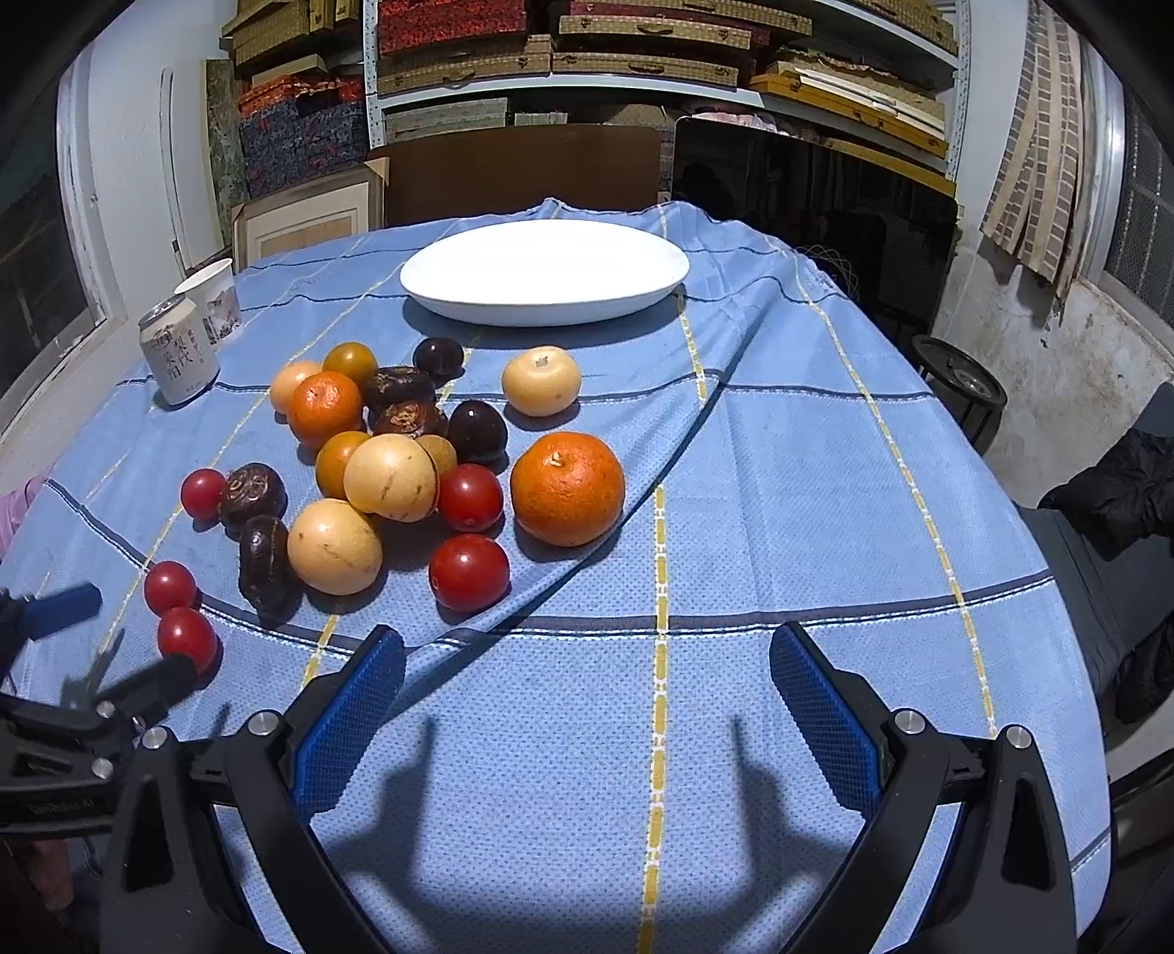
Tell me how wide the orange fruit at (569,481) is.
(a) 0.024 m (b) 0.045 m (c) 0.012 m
b
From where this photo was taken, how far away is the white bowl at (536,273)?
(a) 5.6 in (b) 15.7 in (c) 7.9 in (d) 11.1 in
b
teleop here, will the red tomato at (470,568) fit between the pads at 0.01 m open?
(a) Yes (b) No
b
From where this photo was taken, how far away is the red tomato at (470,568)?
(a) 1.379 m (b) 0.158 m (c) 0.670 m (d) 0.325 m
b
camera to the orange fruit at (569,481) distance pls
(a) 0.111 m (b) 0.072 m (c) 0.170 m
c
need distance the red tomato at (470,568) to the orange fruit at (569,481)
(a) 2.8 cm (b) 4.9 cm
b
